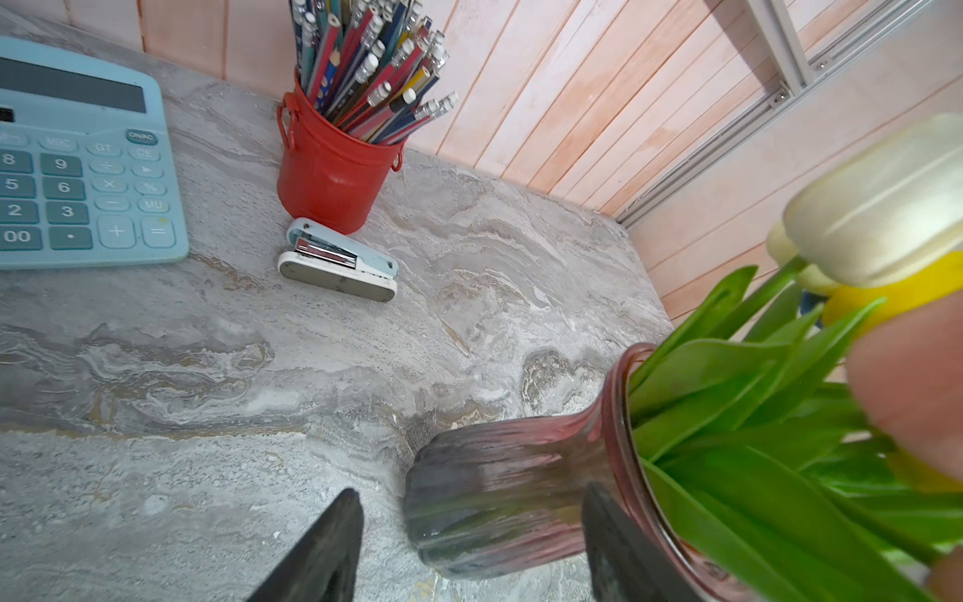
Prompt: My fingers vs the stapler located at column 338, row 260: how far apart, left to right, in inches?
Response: Left by 4.8 inches

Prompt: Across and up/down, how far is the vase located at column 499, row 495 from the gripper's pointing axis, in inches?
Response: Right by 0.6 inches / down by 3.6 inches

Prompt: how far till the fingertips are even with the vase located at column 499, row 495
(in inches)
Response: Around 2.6 inches

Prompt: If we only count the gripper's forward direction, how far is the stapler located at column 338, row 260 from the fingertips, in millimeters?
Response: Around 229 millimeters

